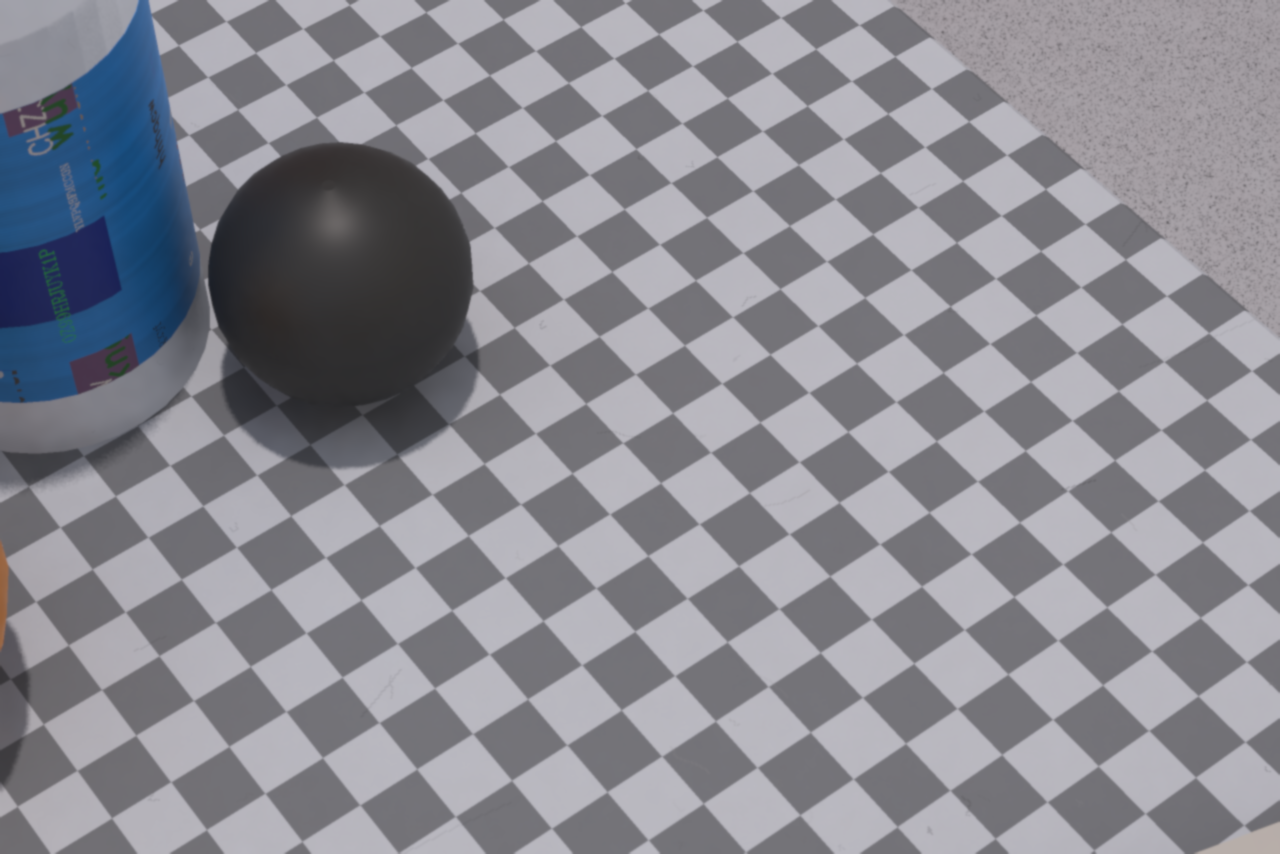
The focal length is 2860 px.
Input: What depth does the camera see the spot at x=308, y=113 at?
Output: 57.1cm
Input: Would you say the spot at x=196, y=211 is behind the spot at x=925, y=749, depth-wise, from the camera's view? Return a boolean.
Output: true
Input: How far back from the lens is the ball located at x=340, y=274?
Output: 49.0cm
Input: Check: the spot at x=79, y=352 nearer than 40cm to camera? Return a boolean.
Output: false
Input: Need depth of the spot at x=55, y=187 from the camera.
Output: 46.9cm
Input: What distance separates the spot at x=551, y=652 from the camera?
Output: 49.3cm
